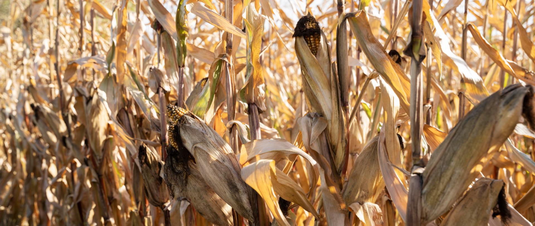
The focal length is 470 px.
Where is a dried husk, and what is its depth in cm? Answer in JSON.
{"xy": [323, 91], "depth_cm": 77.9}
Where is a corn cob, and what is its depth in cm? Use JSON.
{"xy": [309, 32], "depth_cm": 77.5}
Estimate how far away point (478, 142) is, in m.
0.614
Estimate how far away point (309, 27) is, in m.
0.775
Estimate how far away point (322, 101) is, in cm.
78.3
